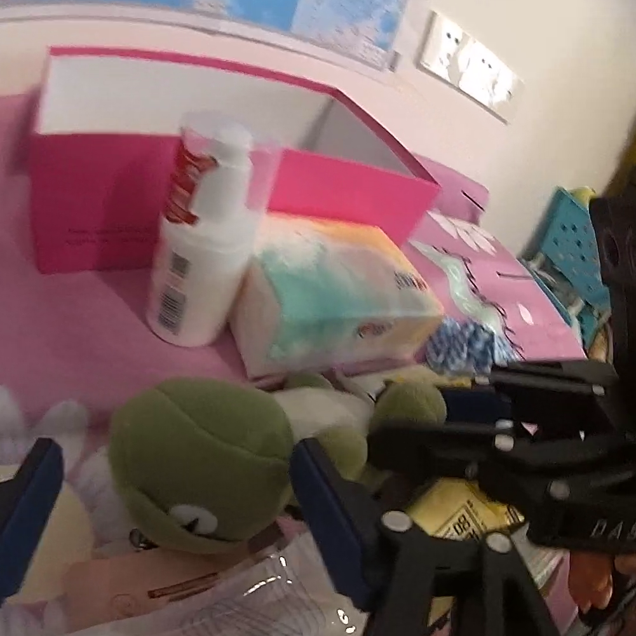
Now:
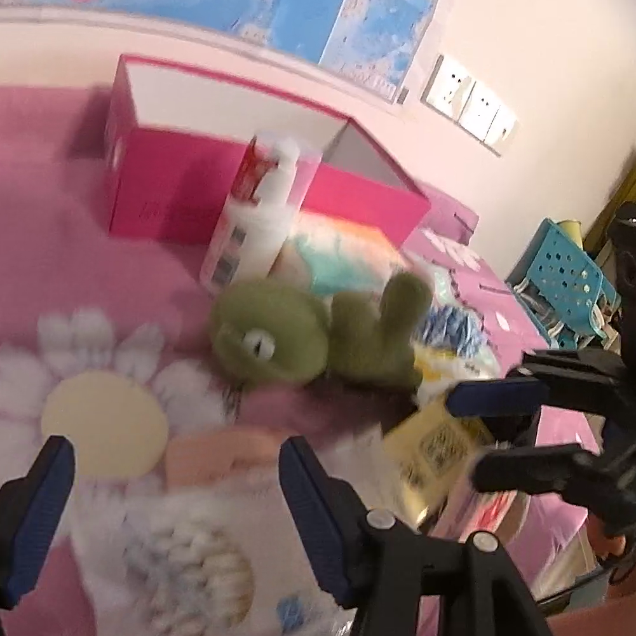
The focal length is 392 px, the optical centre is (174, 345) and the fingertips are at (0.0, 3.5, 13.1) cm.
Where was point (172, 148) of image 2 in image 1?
[92, 156]
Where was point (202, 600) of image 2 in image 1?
out of view
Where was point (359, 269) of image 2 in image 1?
[349, 288]
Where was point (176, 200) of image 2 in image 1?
[109, 220]
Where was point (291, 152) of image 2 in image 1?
[241, 143]
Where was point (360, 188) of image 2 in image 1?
[349, 175]
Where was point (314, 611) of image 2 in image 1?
out of view
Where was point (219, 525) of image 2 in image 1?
out of view
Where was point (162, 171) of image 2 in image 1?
[84, 186]
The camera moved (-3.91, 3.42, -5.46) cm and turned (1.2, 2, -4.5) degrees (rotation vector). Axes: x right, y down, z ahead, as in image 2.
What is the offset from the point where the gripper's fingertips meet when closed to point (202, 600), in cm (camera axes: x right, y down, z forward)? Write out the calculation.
Match in image 1: out of view, so can't triangulate
Estimated depth ≈ 12.4 cm
Right of the camera ≈ 1.0 cm
Down from the camera ≈ 9.6 cm
Offset = (right, down, depth) - fingertips = (1.0, 9.6, 12.4) - (0.0, 3.5, 13.1) = (1.0, 6.1, -0.7) cm
Between the fingers? no
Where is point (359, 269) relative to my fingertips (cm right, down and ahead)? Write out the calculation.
Match in image 1: (349, 288)
Lens distortion: too large to triangulate
Estimated depth ≈ 23.6 cm
Right of the camera ≈ 12.2 cm
Down from the camera ≈ -5.1 cm
Offset = (right, down, depth) - fingertips = (12.2, -5.1, 23.6) - (0.0, 3.5, 13.1) = (12.2, -8.6, 10.5) cm
Between the fingers? no
